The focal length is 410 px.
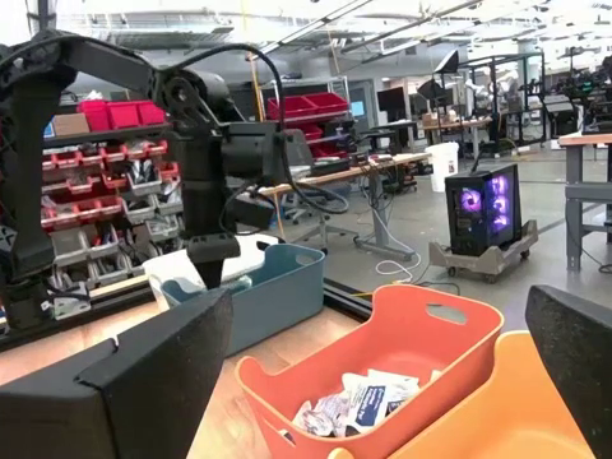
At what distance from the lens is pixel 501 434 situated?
0.304 meters

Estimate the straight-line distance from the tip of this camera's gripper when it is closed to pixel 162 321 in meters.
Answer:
0.053

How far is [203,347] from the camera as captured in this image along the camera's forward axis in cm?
9.1

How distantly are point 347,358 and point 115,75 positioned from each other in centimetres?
41.9

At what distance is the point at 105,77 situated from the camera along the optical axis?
0.508 m

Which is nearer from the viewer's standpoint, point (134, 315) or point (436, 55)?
point (134, 315)

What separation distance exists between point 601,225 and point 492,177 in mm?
811

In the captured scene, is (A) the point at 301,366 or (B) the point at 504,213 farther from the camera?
(B) the point at 504,213

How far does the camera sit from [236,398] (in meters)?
0.433

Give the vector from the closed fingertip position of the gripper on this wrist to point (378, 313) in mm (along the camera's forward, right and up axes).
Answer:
(323, 58, -69)

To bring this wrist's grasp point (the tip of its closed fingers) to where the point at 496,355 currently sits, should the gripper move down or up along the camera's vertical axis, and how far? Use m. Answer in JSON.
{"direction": "down", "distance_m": 0.075}

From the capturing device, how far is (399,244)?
9.992ft

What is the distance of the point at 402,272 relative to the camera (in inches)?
104.29

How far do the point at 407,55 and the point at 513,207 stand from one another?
325.4 centimetres

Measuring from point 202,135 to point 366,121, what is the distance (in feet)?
14.880

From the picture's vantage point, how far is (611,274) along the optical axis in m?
2.063

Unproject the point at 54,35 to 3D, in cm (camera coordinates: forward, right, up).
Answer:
(51.5, -30.0, 23.3)

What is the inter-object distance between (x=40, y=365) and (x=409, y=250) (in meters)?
2.540

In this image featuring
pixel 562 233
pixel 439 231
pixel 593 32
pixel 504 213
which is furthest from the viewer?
pixel 593 32

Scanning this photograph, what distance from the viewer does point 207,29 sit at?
4.510 metres

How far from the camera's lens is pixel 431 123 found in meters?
4.777

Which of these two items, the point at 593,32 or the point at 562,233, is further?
the point at 593,32

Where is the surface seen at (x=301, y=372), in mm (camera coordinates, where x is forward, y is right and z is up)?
(380, -3, -132)

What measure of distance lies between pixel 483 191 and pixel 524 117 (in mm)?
3216

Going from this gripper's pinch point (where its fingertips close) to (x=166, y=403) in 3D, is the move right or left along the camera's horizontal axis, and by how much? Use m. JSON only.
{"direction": "left", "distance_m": 0.044}

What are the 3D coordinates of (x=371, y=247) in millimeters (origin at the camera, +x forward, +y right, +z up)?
(3161, 513, -142)

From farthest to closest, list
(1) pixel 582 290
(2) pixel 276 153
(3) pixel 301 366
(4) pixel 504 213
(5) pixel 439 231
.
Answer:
(5) pixel 439 231 → (4) pixel 504 213 → (1) pixel 582 290 → (2) pixel 276 153 → (3) pixel 301 366
